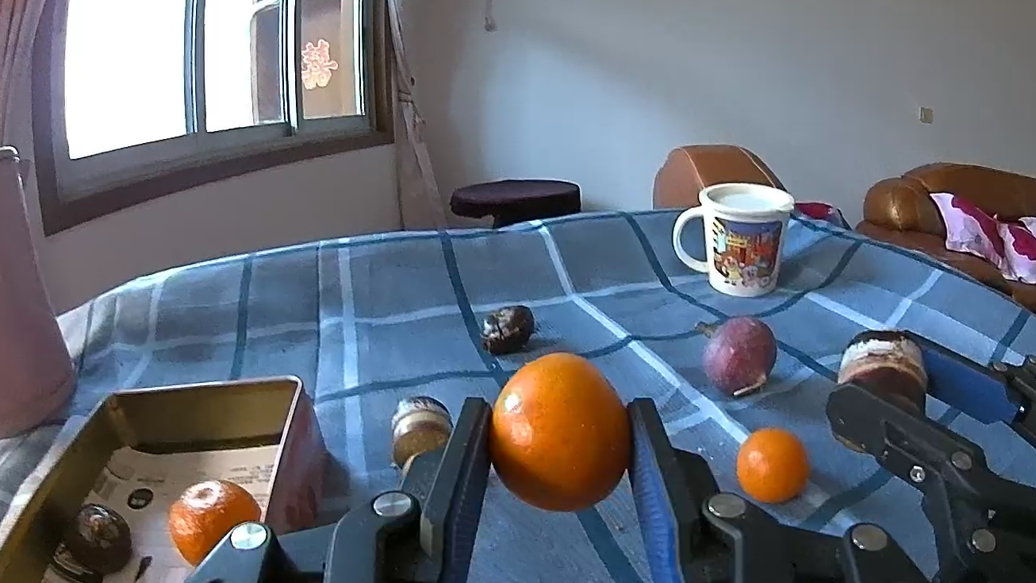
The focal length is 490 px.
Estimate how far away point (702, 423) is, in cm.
27.1
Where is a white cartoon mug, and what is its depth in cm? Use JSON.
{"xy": [744, 245], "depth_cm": 44.2}
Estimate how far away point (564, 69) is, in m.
2.425
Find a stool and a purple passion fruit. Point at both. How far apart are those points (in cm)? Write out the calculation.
Stool: pixel (514, 198), depth ≈ 214.3 cm
Purple passion fruit: pixel (740, 354), depth ≈ 28.3 cm
Difference in the image plane ≈ 51.8 cm
Depth difference = 214.3 - 28.3 = 186.0 cm
Straight-line distance = sqrt(difference in the image plane^2 + depth difference^2) = sqrt(51.8^2 + 186.0^2) = 193.1 cm
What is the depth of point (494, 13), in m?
2.363
